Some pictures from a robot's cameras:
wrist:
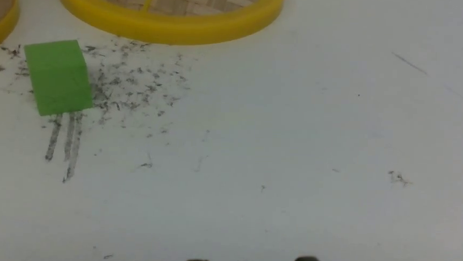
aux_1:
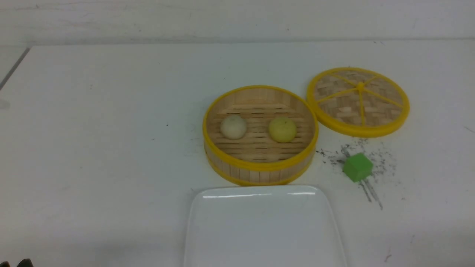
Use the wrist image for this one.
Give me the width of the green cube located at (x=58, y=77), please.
Roughly 3.4 cm
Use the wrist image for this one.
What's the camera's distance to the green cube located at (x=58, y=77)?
Roughly 29.9 cm
